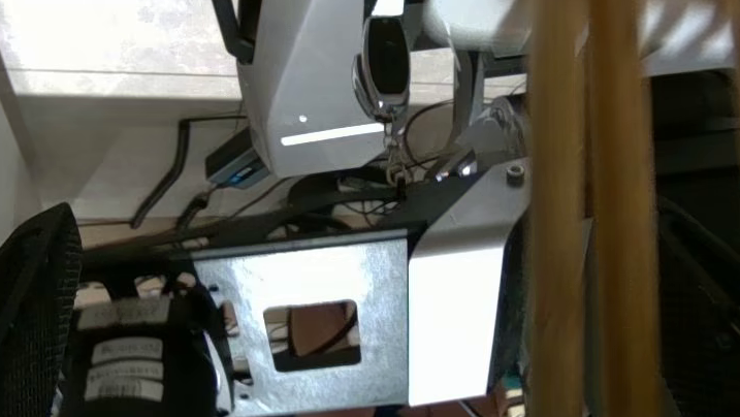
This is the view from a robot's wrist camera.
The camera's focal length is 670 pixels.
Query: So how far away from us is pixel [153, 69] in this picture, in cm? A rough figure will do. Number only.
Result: 102
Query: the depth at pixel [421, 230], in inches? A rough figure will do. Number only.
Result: 14
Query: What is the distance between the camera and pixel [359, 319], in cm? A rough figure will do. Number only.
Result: 39
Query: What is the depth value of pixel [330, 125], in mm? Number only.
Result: 768
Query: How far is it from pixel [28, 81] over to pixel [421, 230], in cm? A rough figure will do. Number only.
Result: 87
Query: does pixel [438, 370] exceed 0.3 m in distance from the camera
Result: Yes
